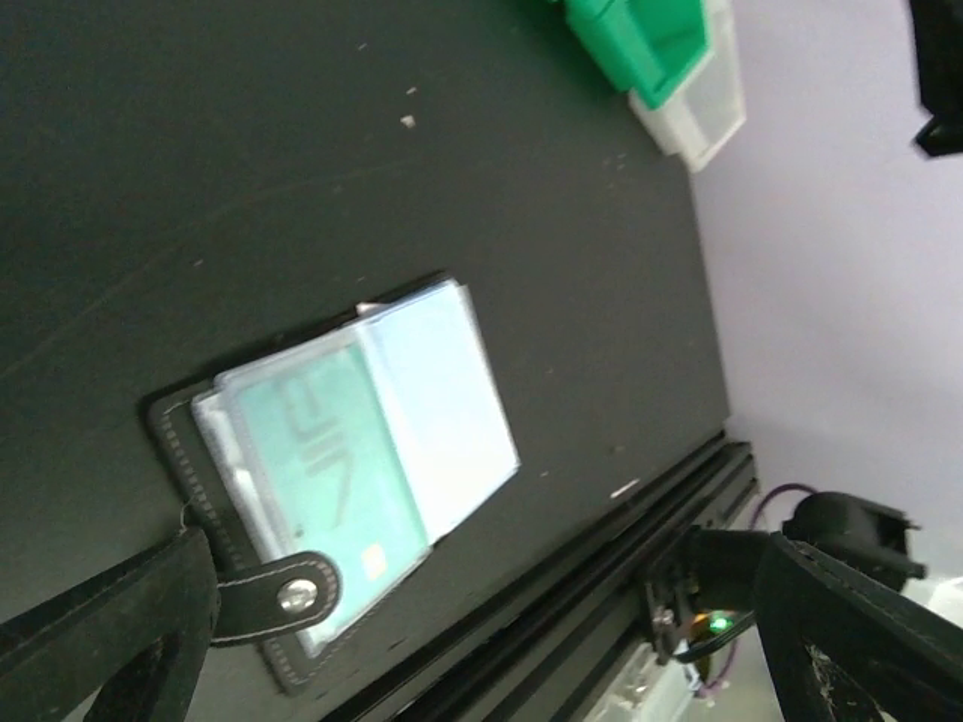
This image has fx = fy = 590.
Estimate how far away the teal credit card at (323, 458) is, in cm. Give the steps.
True size ≈ 8.9 cm
Edge pixels: (290, 363), (373, 602)
Apparent size = sqrt((373 - 290)^2 + (602 - 363)^2) = 253 px
Distance from the camera = focal length * true size / apparent size = 590 * 8.9 / 253 = 20.8 cm
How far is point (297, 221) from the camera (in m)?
0.215
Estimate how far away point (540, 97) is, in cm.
39.4
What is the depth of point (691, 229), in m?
0.651
